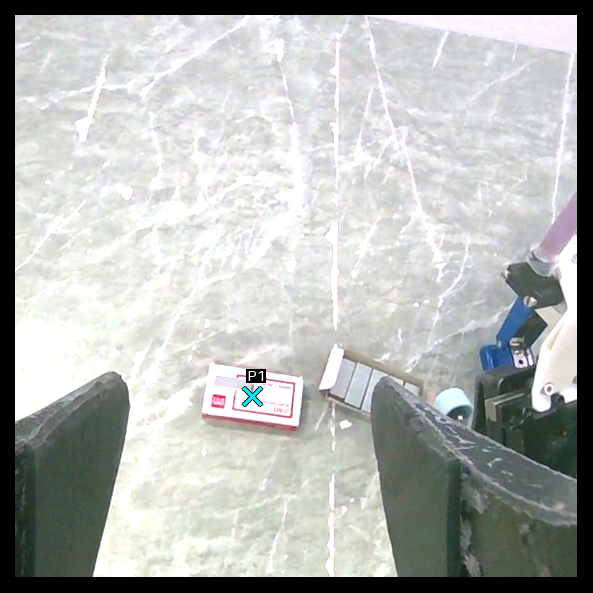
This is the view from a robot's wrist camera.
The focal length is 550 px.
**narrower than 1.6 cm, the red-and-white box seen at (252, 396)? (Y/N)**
N

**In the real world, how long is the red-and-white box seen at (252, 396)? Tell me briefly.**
around 6.9 cm

